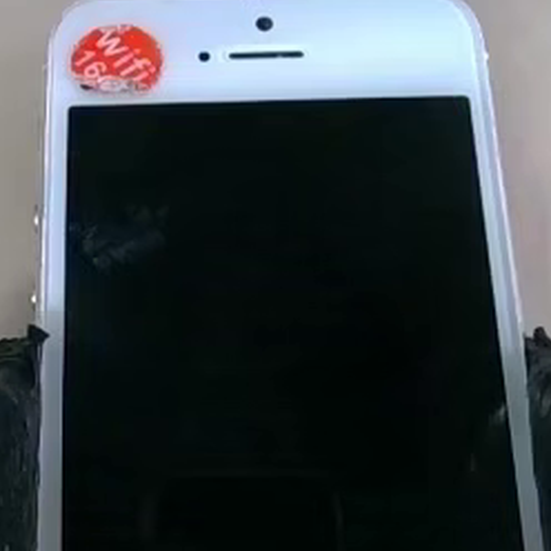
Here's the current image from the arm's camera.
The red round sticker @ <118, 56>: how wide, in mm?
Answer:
Approximately 11 mm.
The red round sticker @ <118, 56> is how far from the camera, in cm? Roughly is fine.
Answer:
11 cm, roughly.
